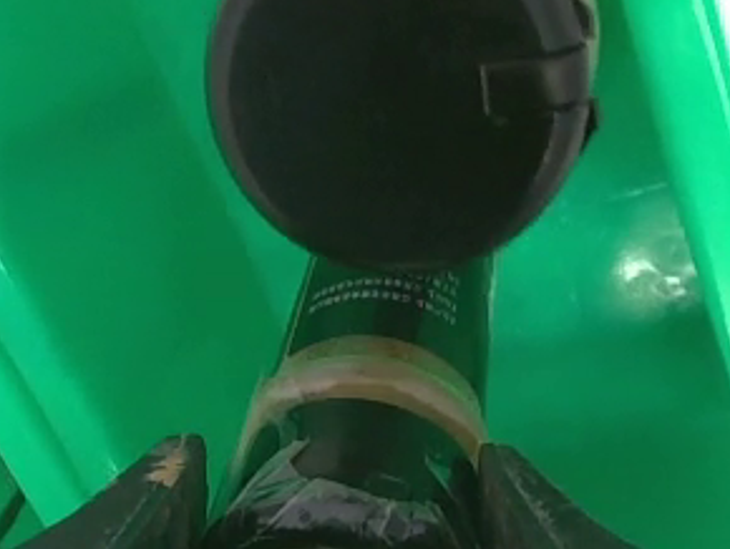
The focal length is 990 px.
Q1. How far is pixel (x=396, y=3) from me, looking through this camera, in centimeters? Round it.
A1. Approximately 10cm.

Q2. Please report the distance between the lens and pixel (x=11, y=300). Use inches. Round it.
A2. Maybe 6in.

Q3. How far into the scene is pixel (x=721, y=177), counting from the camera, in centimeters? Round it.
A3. The camera is 13cm from pixel (x=721, y=177).

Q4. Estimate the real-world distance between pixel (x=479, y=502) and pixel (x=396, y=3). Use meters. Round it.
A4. Around 0.07m.

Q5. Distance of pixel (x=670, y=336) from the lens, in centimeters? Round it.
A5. Estimated at 22cm.

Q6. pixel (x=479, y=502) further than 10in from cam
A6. no

